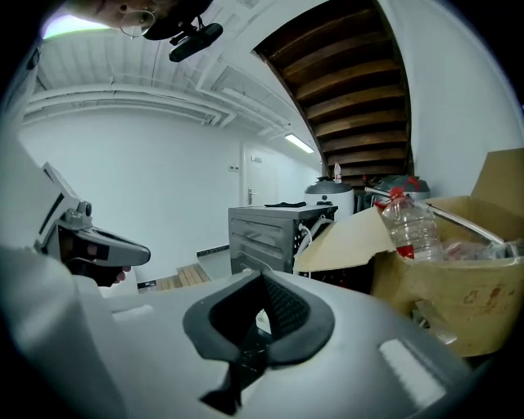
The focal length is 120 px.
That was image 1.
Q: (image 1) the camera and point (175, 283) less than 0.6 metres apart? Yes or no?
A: no
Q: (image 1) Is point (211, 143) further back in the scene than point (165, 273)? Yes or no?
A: yes
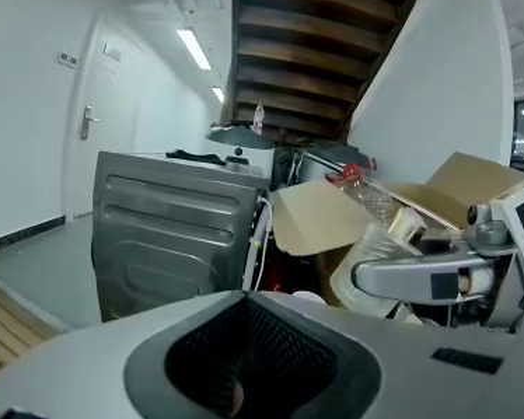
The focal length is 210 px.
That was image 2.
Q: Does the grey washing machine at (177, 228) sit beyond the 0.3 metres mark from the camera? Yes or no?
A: yes
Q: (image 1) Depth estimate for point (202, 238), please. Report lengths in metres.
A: 1.88 metres
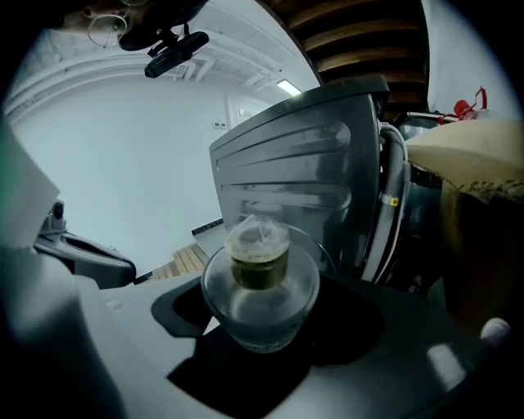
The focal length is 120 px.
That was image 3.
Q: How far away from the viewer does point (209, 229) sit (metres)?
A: 1.75 metres
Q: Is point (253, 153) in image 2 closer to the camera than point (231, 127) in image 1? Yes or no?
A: yes
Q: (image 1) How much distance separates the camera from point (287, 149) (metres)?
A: 3.40 metres
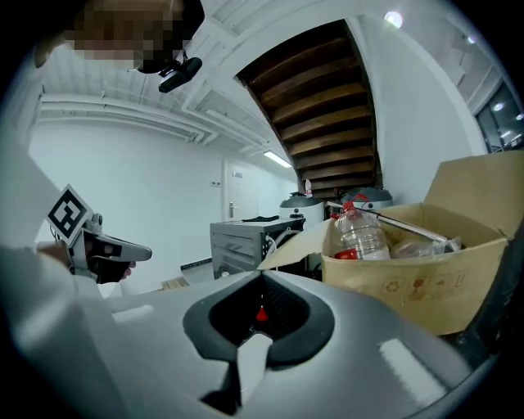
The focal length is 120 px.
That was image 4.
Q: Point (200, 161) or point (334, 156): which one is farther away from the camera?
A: point (200, 161)
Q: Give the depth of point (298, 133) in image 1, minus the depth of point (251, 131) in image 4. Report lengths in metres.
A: 0.84 metres
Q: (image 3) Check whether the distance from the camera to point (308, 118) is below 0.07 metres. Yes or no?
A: no
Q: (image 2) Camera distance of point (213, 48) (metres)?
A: 2.81 metres
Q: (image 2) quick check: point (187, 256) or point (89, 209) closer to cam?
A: point (187, 256)
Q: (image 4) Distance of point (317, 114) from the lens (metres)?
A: 1.26 metres
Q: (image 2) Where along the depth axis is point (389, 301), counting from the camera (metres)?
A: 0.16 metres
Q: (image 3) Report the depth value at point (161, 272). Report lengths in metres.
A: 1.16 metres
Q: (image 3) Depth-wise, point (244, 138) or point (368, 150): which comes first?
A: point (368, 150)
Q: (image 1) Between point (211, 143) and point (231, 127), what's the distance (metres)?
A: 0.59 metres
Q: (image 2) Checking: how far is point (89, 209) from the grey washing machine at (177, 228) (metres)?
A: 2.11 metres
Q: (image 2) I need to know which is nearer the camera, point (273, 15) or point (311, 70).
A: point (273, 15)
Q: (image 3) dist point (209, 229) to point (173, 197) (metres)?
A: 0.69 metres
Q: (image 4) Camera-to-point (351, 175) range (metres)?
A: 1.80 metres
